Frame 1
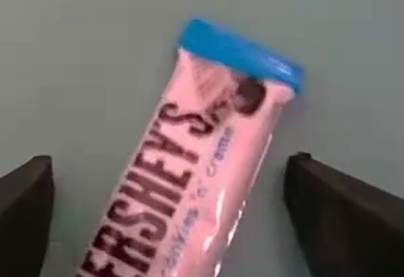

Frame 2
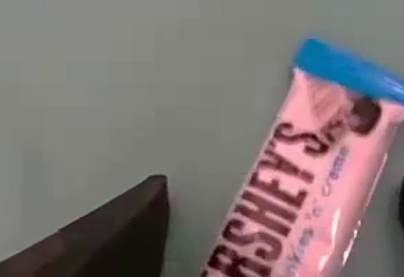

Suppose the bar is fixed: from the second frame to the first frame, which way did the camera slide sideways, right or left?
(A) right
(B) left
A
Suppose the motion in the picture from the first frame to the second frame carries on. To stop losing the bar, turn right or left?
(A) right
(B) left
A
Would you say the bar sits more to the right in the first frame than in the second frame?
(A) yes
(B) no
B
